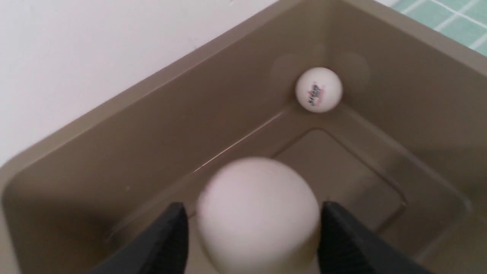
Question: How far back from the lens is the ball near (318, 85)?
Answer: 12 inches

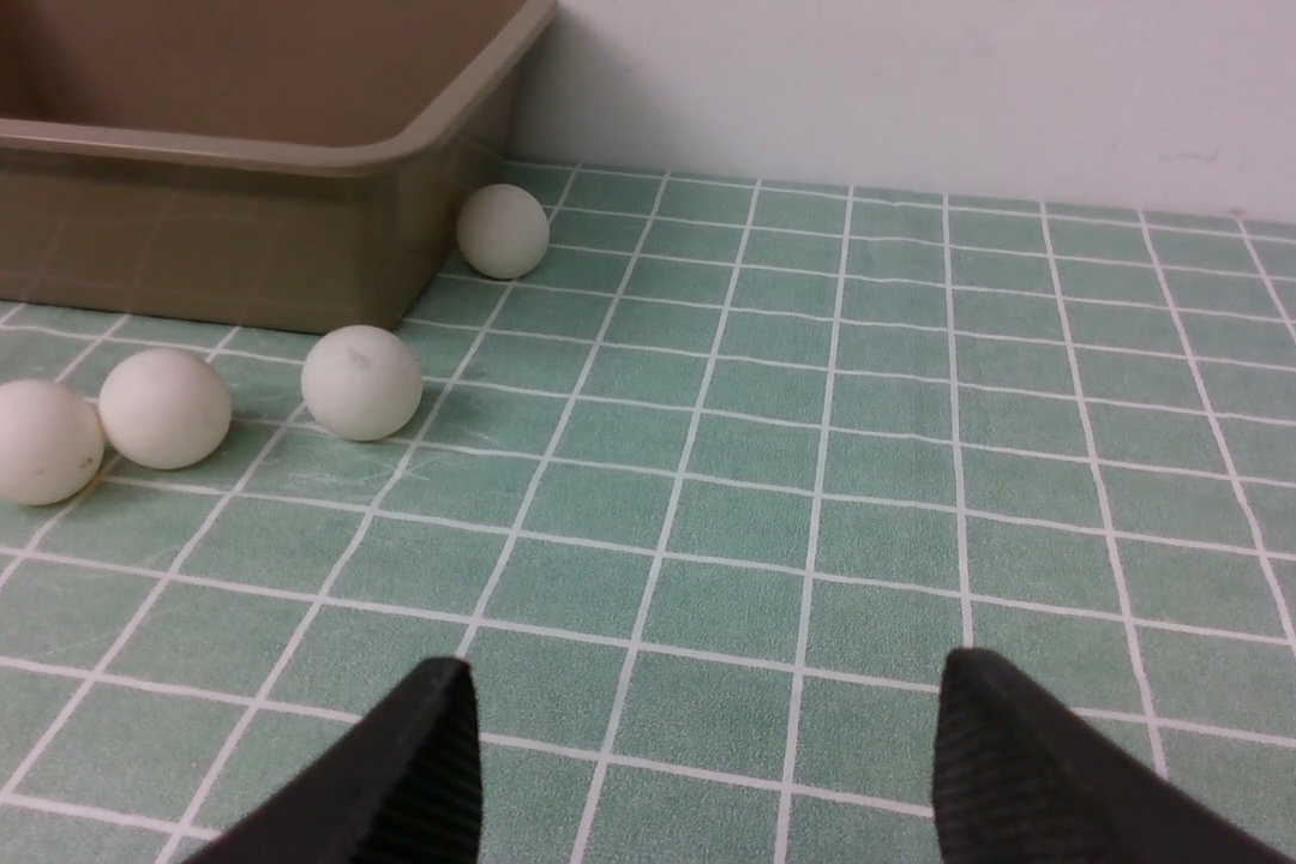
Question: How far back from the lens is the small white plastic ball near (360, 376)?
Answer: 14 inches

